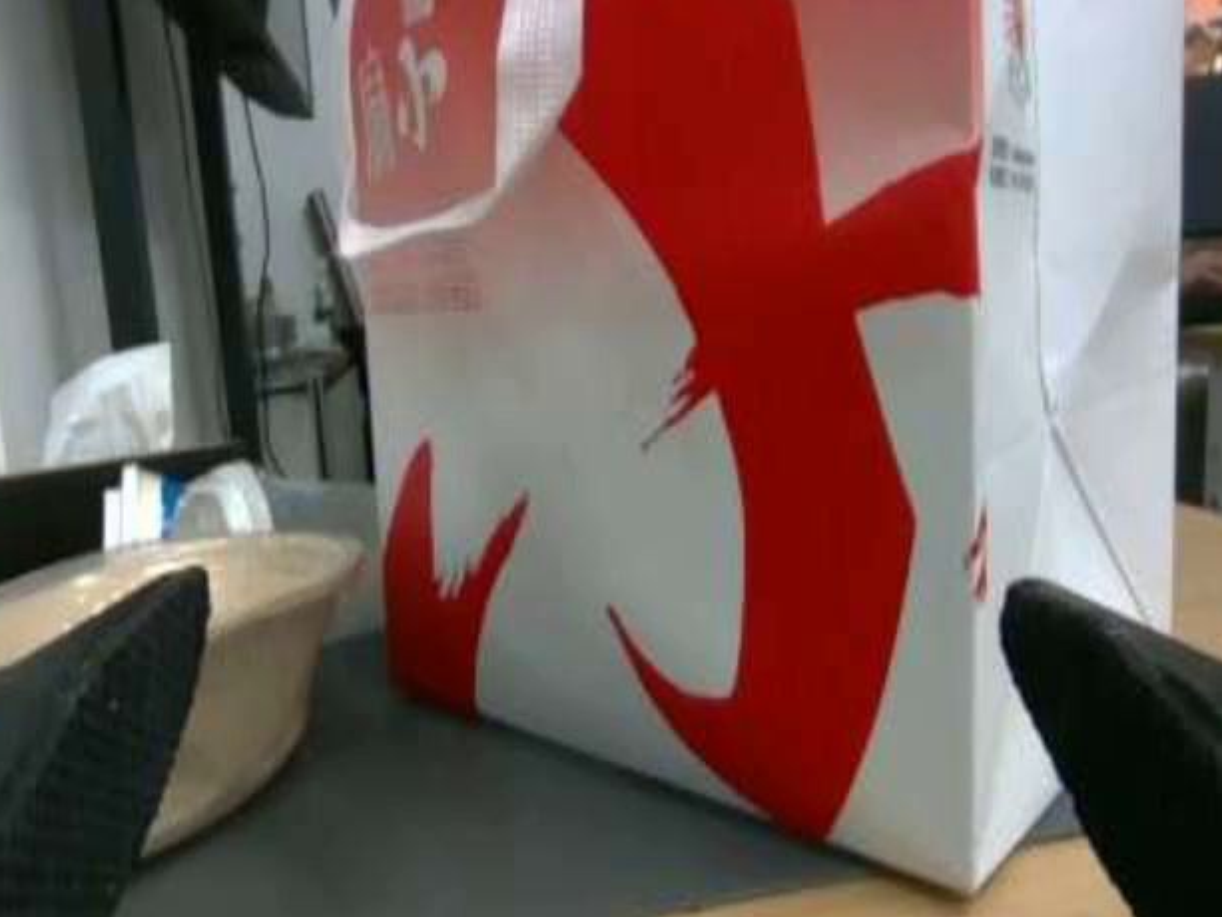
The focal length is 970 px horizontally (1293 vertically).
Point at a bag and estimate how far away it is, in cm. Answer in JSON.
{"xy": [764, 198], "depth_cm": 26.4}
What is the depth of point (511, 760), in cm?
38.6
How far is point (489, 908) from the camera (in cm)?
29.6
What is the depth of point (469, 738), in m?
0.408
